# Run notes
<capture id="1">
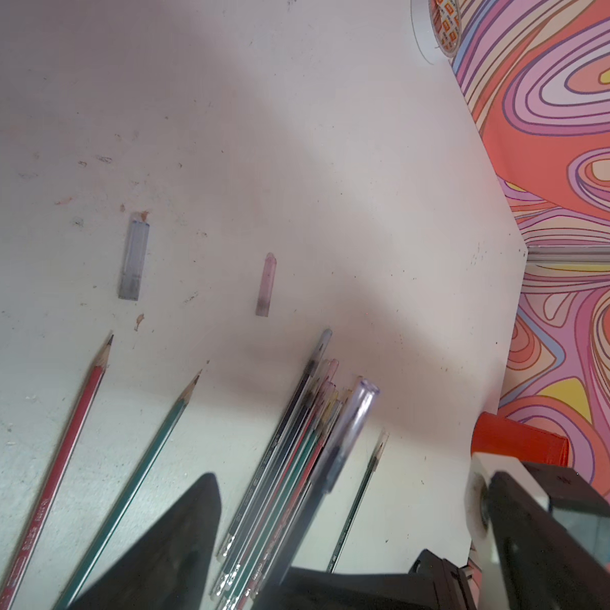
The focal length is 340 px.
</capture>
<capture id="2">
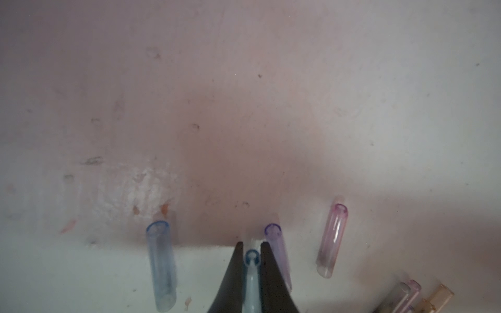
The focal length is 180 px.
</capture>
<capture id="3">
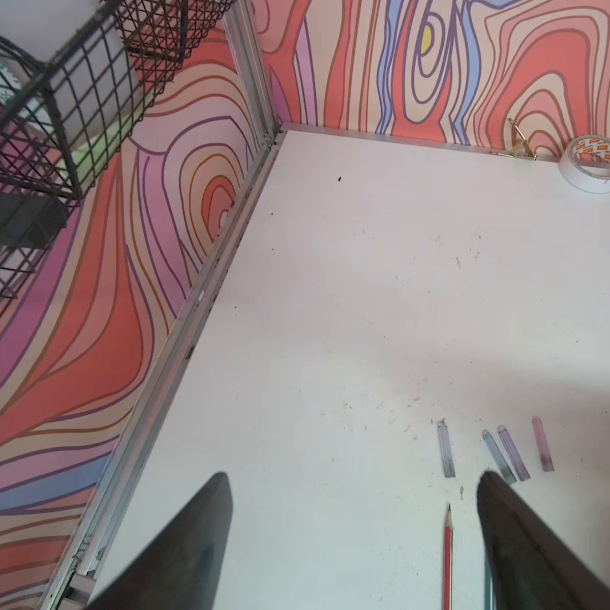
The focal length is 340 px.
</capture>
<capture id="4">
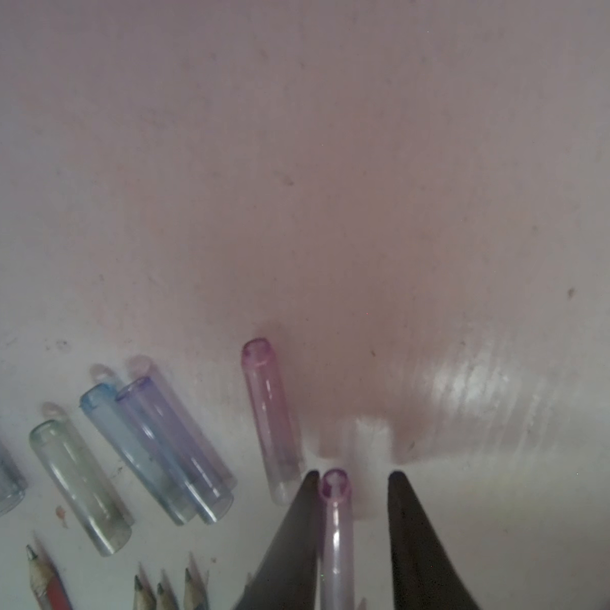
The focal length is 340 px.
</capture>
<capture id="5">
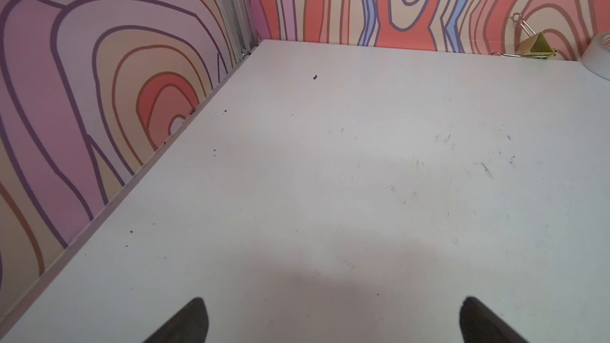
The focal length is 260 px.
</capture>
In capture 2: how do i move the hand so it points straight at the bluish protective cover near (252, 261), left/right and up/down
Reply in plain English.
Correction is 0.0 in to the right and 0.1 in down.
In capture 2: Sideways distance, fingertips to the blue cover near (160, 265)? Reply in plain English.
Estimate: 1.9 in to the left.
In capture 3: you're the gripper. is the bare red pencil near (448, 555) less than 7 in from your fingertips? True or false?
false
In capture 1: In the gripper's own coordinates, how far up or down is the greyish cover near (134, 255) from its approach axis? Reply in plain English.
Offset is 0.6 in up.
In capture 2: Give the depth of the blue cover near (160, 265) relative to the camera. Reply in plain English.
About 3.7 in from the camera.
